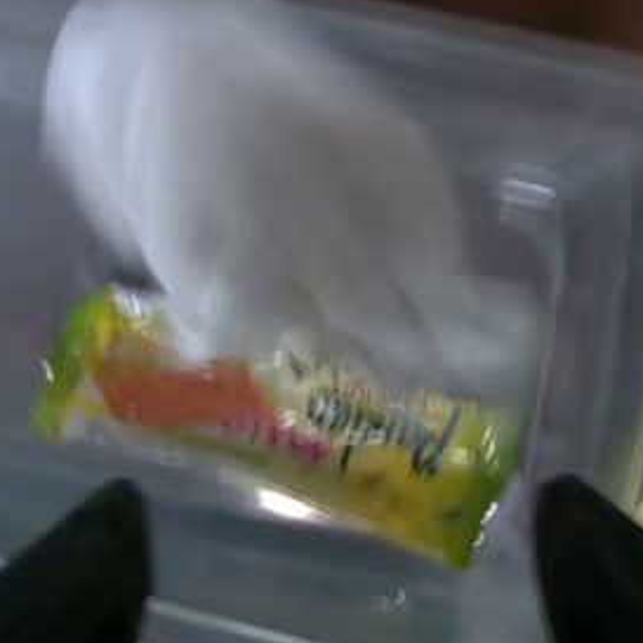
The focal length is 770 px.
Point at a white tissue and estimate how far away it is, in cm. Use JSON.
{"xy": [260, 184], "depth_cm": 22.6}
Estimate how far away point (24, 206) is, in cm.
24.3
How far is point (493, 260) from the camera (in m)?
0.226
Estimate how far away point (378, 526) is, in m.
0.204
